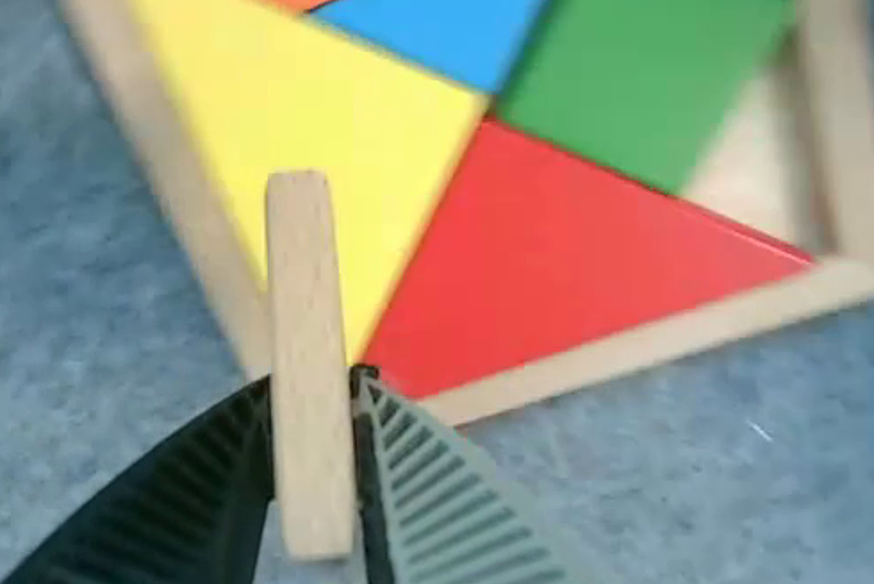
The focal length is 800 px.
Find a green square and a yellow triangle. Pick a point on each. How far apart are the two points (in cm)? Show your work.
Green square: at (655, 31), depth ≈ 12.9 cm
Yellow triangle: at (275, 91), depth ≈ 13.9 cm
Difference in the image plane ≈ 6.1 cm
Depth difference = 13.9 - 12.9 = 1.0 cm
Distance = √(difference in the image plane² + depth difference²) = √(6.1² + 1.0²) = 6.2 cm
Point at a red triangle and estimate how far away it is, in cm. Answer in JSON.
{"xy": [544, 254], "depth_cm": 14.6}
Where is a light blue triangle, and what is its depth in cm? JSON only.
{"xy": [457, 13], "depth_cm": 13.0}
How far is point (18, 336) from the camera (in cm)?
17.4
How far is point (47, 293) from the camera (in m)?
0.17
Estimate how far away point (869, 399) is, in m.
0.16
